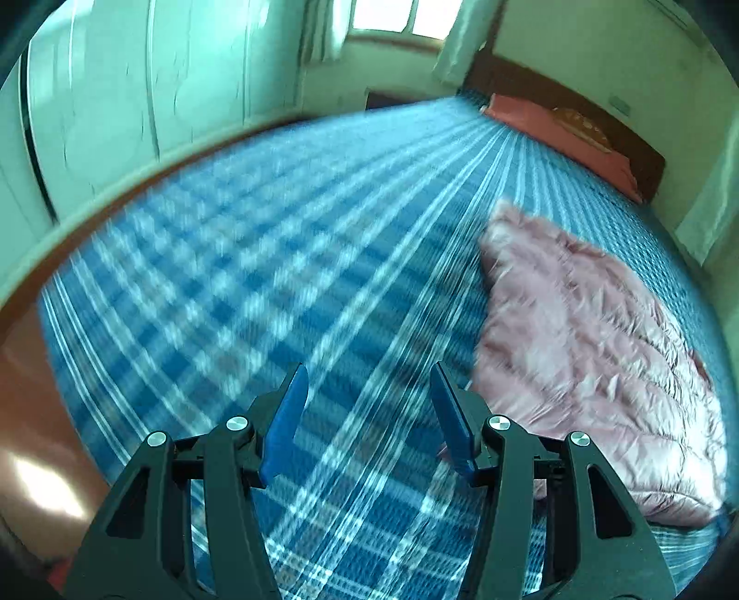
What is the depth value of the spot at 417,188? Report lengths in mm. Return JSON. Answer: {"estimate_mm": 345}
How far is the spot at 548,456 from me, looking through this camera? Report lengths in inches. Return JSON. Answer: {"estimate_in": 2.5}
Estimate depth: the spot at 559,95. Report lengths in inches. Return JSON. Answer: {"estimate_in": 40.9}
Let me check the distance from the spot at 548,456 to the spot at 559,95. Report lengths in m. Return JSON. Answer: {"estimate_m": 1.883}
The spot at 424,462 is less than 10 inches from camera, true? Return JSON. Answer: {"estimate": true}
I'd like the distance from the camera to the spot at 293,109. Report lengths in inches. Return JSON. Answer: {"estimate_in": 69.9}
